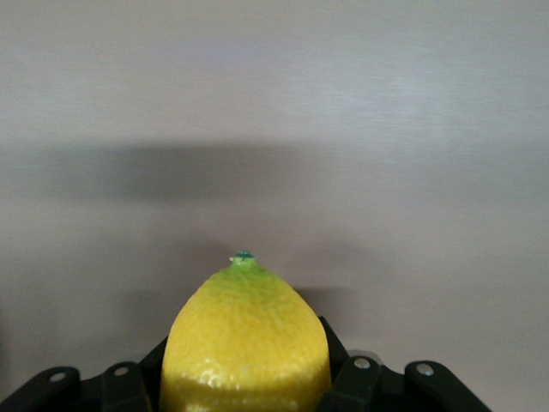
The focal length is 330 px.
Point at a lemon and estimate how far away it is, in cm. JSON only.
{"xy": [246, 347], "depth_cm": 9.6}
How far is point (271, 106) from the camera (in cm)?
16.8
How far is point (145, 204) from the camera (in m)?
0.18
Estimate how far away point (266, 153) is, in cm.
17.3
